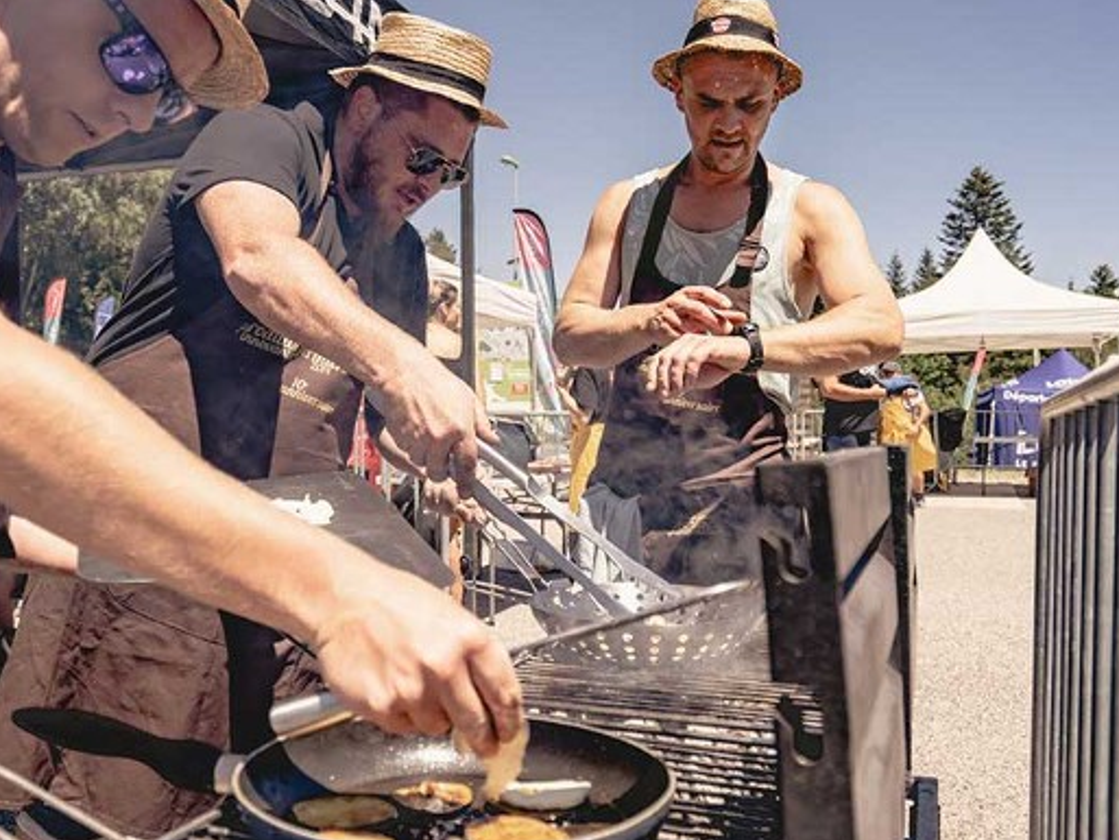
The black sunglasses at [134, 49] appears at a camera distance of 90.5 centimeters.
The grill tongs appears at a camera distance of 139.3 centimeters.
The segment joining the grill tongs at [557, 555] and the black sunglasses at [134, 49] has a length of 72.1 centimeters.
